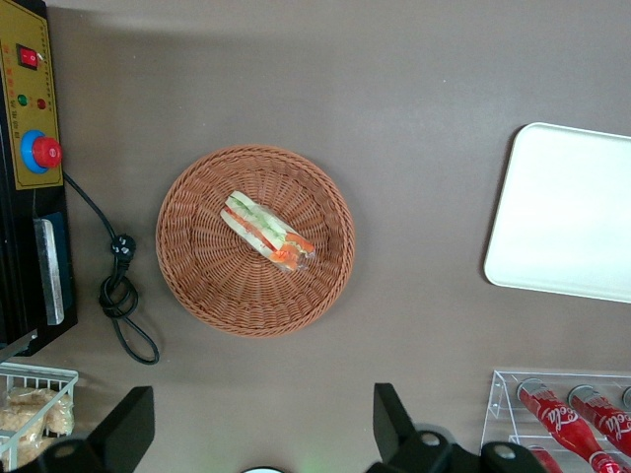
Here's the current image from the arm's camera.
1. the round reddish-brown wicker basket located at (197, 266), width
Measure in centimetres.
About 30.0 cm.
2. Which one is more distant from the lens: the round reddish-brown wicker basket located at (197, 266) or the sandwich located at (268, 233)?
The round reddish-brown wicker basket.
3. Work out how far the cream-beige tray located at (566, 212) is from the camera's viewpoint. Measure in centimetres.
About 62.5 cm.
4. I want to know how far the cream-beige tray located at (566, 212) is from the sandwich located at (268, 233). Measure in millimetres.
About 489 mm.
